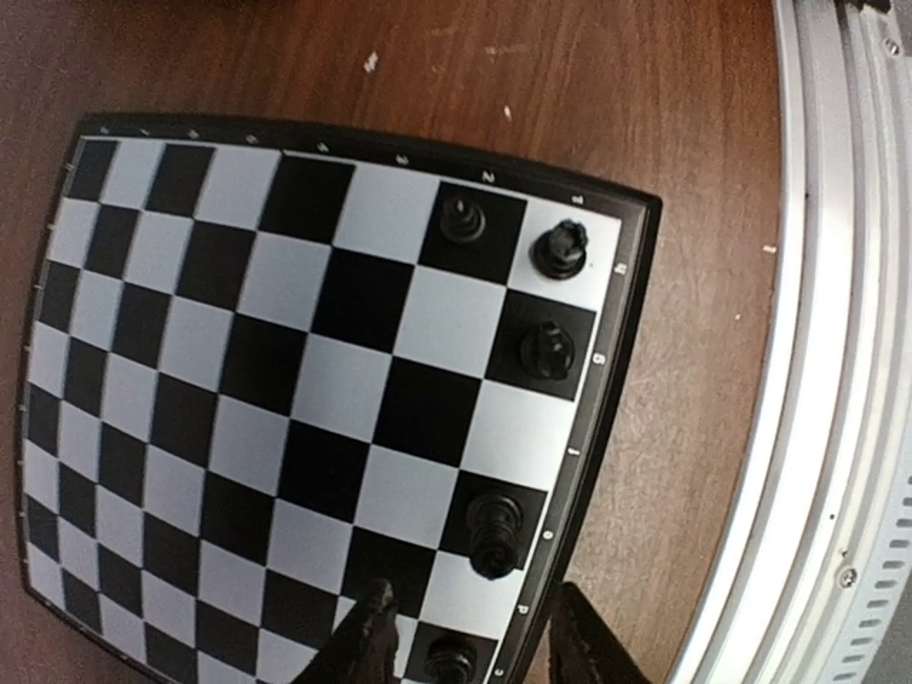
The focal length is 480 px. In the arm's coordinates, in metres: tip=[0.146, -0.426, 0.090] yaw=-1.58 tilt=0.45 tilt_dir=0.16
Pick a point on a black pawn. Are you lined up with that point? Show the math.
Black pawn: at (495, 516)
Going straight down, the gripper lands at: (482, 562)
Error right in the image ~ 0.002 m
Error up in the image ~ 0.003 m
Image right, in the arm's axes = (cos(yaw), sin(yaw)) = (cos(-1.58), sin(-1.58)) = (-0.009, -1.000)
Image up, in the arm's axes = (-sin(yaw), cos(yaw)) = (1.000, -0.009)
Move = error right * image right + error up * image up = 0.002 * (-0.009, -1.000) + 0.003 * (1.000, -0.009) = (0.003, -0.002) m
New position = tip + move = (0.146, -0.426) + (0.003, -0.002) = (0.149, -0.428) m
Length of the move = sqrt(0.003**2 + (-0.002)**2) = 0.004 m
Lined up (within 0.02 m)? 0.004 < 0.02, so yes
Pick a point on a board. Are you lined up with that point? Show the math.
Board: at (277, 385)
Going straight down, the gripper lands at: (482, 562)
Error right in the image ~ -0.076 m
Error up in the image ~ 0.043 m
Image right, in the arm's axes = (cos(yaw), sin(yaw)) = (cos(-1.58), sin(-1.58)) = (-0.009, -1.000)
Image up, in the arm's axes = (-sin(yaw), cos(yaw)) = (1.000, -0.009)
Move = error right * image right + error up * image up = -0.076 * (-0.009, -1.000) + 0.043 * (1.000, -0.009) = (0.044, 0.076) m
New position = tip + move = (0.146, -0.426) + (0.044, 0.076) = (0.190, -0.350) m
Length of the move = sqrt(0.044**2 + 0.076**2) = 0.088 m
Lined up (within 0.02 m)? 0.088 >= 0.02, so no
